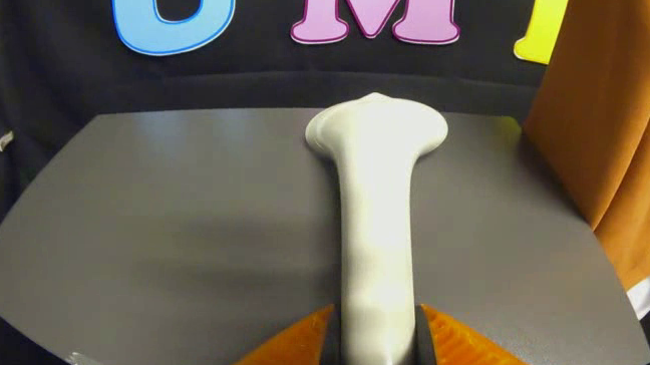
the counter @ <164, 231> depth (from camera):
0.22 m
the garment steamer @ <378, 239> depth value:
0.16 m
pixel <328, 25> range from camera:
0.58 m
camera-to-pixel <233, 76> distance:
0.64 m
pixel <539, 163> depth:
0.25 m
